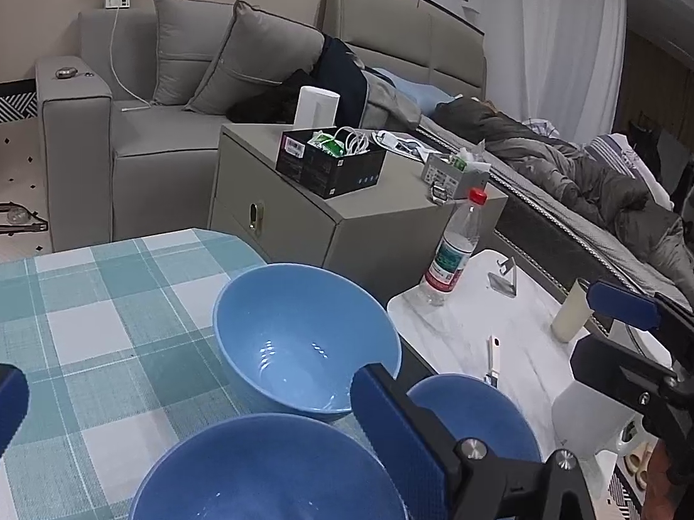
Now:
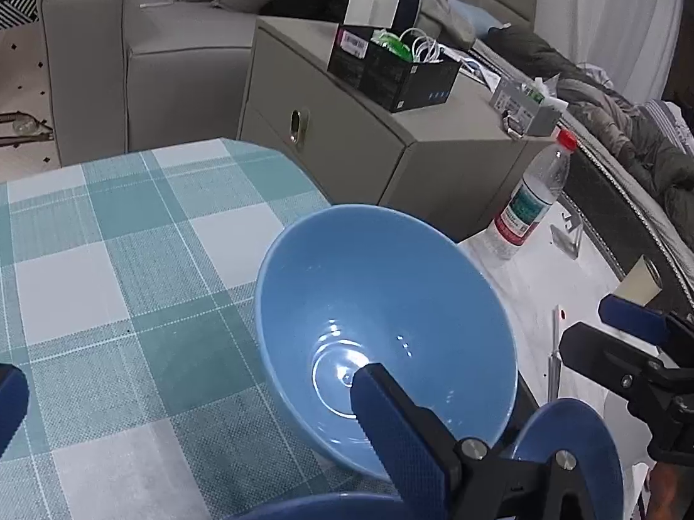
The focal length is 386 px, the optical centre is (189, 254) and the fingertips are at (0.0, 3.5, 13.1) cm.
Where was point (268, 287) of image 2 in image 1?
[221, 312]
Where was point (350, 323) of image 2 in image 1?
[281, 341]
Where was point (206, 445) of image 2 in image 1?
[189, 423]
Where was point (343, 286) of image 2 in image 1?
[276, 317]
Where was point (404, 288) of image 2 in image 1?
[319, 316]
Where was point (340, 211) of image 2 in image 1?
[269, 269]
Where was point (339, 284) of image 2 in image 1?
[274, 316]
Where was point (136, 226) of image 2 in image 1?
[133, 289]
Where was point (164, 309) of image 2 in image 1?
[155, 342]
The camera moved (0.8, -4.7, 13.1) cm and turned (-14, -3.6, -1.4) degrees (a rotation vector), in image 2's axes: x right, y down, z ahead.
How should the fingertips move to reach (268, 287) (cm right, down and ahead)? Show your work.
Same point in image 1: (221, 312)
Lens distortion: small
Without the rotation = (221, 312) rotated by (14, 3.6, 1.4) degrees = (245, 218)
Disparity in y = 218 − 287 = -69 px
Pixels from centre = 218 − 254 = -36 px
Depth = (focal length × move down − pixels from centre × move ahead) / disparity = (386 × (-4.7) − (-36) × 13.1) / (-69) = (-1814.2 − (-471.6)) / (-69) = -1342.6 / (-69) = 19.5 cm
Right of the camera = (x − centre x) × depth / focal length = (268 − 189) × 19.5 / 386 = 4.0 cm
Down from the camera = (y − centre y) × depth / focal length = (287 − 254) × 19.5 / 386 = 1.7 cm
From the fingertips = (right, down, depth) − fingertips = (4.0, 1.7, 19.5) − (0.0, 3.5, 13.1) = (4.0, -1.8, 6.4) cm
If I closed now, would that point be between the fingertips? no
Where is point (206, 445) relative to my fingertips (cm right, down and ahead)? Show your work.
Same point in image 1: (189, 423)
Lens distortion: large, but it mostly cancels out here
Without the rotation = (189, 423) rotated by (14, 3.6, 1.4) degrees = (210, 320)
Disparity in y = 320 − 445 = -125 px
Pixels from centre = 320 − 254 = 66 px
Depth = (focal length × move down − pixels from centre × move ahead) / disparity = (386 × (-4.7) − 66 × 13.1) / (-125) = (-1814.2 − 864.6) / (-125) = -2678.8 / (-125) = 21.4 cm
Right of the camera ≈ 1.0 cm
Down from the camera ≈ 11.6 cm
From the fingertips = (right, down, depth) − fingertips = (1.0, 11.6, 21.4) − (0.0, 3.5, 13.1) = (1.0, 8.1, 8.3) cm
If I closed now, would that point be between the fingertips? no
